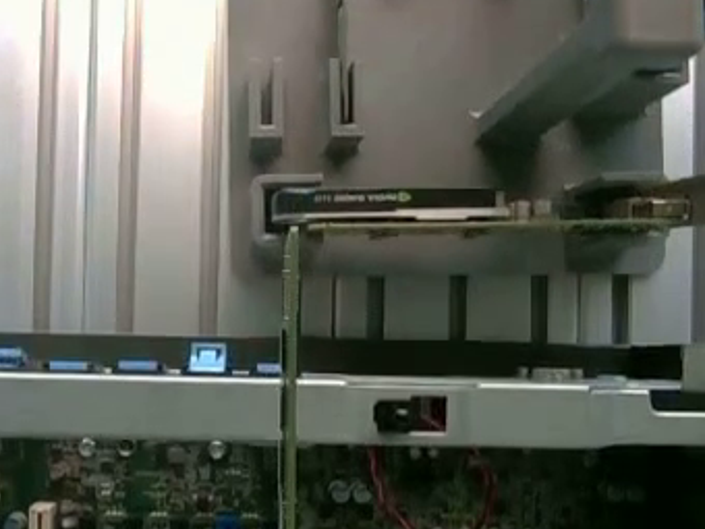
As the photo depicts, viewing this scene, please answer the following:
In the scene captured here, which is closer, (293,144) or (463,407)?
(463,407)

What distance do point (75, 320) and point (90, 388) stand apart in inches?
6.84

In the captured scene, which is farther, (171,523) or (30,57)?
(30,57)

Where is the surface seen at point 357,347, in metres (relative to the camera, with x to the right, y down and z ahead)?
(0.002, 0.039, 0.384)

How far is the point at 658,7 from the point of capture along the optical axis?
10.76 inches

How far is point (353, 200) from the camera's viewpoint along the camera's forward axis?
319mm

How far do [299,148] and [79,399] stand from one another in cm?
20.7

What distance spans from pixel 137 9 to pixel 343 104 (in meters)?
0.113

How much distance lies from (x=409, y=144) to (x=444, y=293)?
7.3 centimetres

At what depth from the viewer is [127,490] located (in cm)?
35.0

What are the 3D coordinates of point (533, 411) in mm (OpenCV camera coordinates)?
(49, 40, 227)

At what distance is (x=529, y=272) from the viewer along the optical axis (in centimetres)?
40.7

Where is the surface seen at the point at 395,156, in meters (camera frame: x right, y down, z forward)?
(0.019, -0.050, 0.396)

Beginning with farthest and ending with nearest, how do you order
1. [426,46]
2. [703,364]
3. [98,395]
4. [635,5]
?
[426,46]
[703,364]
[635,5]
[98,395]

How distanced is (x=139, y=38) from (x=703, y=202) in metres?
0.256

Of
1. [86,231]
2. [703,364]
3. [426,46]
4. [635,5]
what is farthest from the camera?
[426,46]

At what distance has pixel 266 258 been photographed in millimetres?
388

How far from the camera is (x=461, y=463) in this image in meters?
0.372

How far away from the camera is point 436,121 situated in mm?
403

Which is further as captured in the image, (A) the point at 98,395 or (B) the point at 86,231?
(B) the point at 86,231

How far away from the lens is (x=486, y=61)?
0.410 m

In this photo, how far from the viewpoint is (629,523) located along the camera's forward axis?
379 millimetres

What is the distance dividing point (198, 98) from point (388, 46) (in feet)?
0.307
